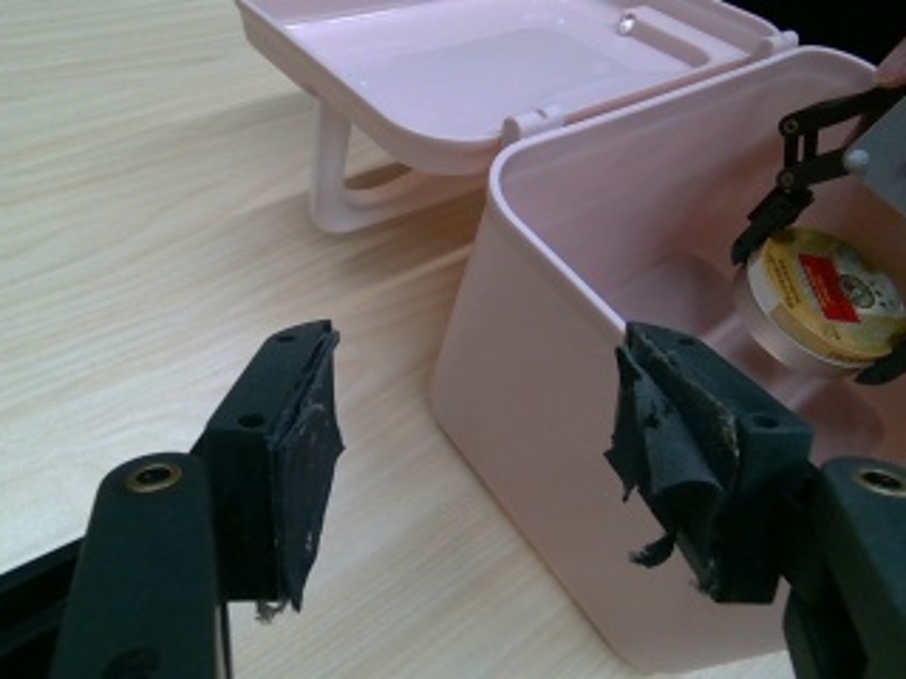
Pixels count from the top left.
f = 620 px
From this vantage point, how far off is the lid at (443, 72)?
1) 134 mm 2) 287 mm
2
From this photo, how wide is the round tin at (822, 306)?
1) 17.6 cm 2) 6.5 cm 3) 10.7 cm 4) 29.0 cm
2
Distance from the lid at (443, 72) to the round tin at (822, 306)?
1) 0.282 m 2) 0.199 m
2
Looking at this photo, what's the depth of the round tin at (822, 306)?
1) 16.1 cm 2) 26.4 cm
2
